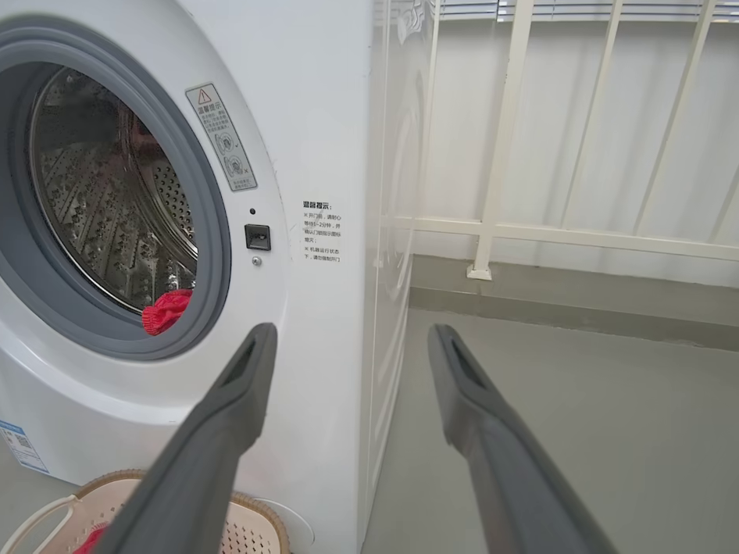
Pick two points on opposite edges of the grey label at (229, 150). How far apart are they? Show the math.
Physical size ≈ 8.1 cm
Endpoints: (199, 87), (247, 188)
Size in the image = √((247 − 199)² + (188 − 87)²) = 112 px
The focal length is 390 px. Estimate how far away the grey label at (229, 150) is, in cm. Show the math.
Depth = focal length × physical size ÷ size in the image = 390 × 8.1 ÷ 112 = 28.2 cm
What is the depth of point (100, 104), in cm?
58.1
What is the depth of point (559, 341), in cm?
96.2
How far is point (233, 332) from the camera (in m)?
0.377
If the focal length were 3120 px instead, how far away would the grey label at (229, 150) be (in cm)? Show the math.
Depth = focal length × physical size ÷ size in the image = 3120 × 8.1 ÷ 112 = 225.6 cm
